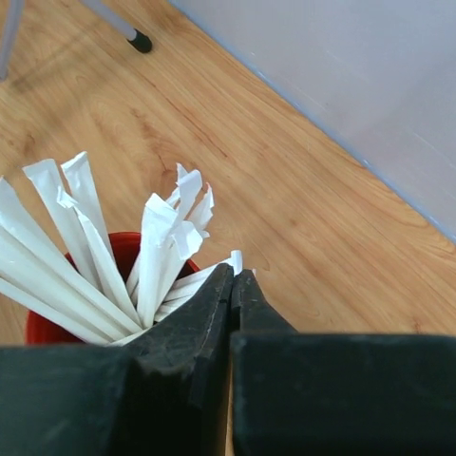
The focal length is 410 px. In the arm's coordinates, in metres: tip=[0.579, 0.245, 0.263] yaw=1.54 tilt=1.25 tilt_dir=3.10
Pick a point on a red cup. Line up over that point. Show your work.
Red cup: pixel (46, 332)
Going straight down, the gripper lands at: (240, 341)
Offset right in the image ≈ -0.115 m
Offset up in the image ≈ -0.009 m (measured parallel to the ground, though from here the point appears above the landing spot)
Image right, in the arm's axes = (cos(yaw), sin(yaw)) = (cos(1.54), sin(1.54)) = (0.031, 1.000)
Image up, in the arm's axes = (-sin(yaw), cos(yaw)) = (-1.000, 0.031)
Move = offset right × image right + offset up × image up = -0.115 × (0.031, 1.000) + (-0.009) × (-1.000, 0.031) = (0.005, -0.115) m
New position = tip + move = (0.579, 0.245) + (0.005, -0.115) = (0.584, 0.130) m
Length of the move = √(0.005² + (-0.115)²) = 0.115 m
Lined up before the move (within 0.02 m)? 0.115 ≥ 0.02, so no
